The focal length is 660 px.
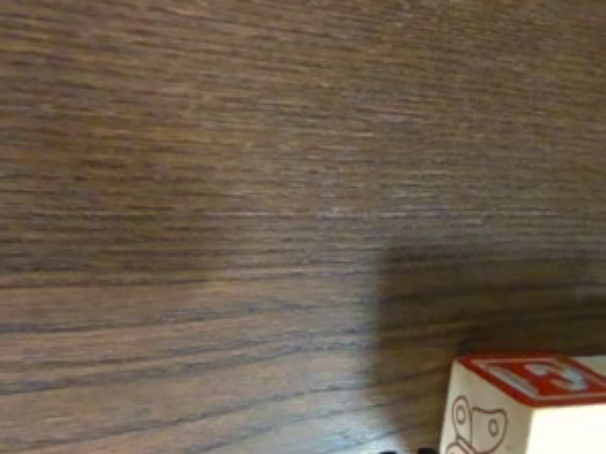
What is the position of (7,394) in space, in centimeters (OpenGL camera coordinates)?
(-4.7, -2.7, -11.5)

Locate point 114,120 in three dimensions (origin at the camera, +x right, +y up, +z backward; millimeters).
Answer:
(-30, 17, -114)

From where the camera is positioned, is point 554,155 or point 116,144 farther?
point 554,155

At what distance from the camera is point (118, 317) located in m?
0.118

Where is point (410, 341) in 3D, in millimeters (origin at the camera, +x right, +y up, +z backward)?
(23, -24, -135)

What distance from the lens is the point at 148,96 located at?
0.115 metres

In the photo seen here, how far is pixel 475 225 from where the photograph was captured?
5.35 inches

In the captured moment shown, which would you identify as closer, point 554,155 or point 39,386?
point 39,386

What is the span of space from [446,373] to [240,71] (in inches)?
2.93

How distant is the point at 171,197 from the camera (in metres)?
0.118

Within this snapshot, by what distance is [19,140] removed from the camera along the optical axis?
0.364 ft

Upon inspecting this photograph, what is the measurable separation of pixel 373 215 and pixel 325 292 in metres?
0.018

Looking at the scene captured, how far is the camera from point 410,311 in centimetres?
13.4

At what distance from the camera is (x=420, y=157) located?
130mm

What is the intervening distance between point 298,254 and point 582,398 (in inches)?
2.36

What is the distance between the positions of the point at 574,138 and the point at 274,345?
0.079 m

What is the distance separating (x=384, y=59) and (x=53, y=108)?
0.057m

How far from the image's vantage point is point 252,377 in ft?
0.414

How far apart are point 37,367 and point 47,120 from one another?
1.59 inches

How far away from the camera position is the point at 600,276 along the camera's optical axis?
147 millimetres
